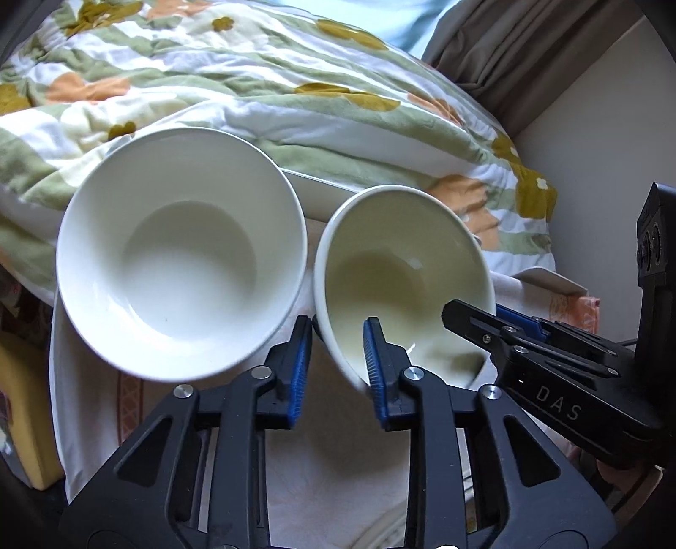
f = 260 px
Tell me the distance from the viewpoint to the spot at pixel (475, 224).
The depth is 0.562 metres.

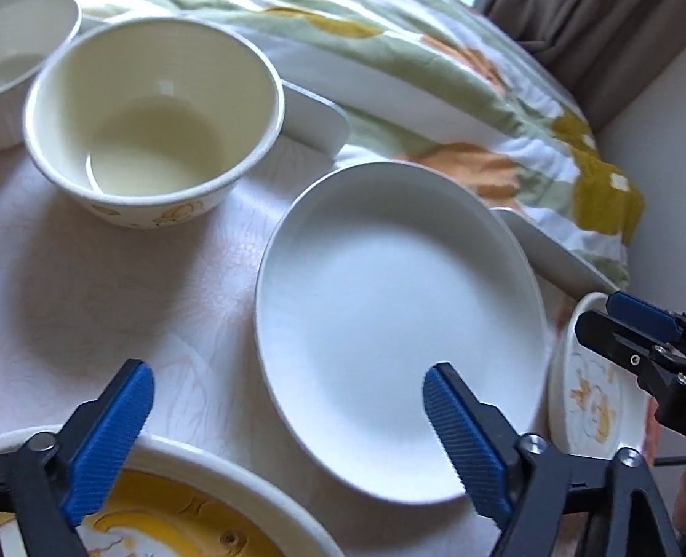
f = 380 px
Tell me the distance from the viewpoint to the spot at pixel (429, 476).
The depth is 0.177 metres.

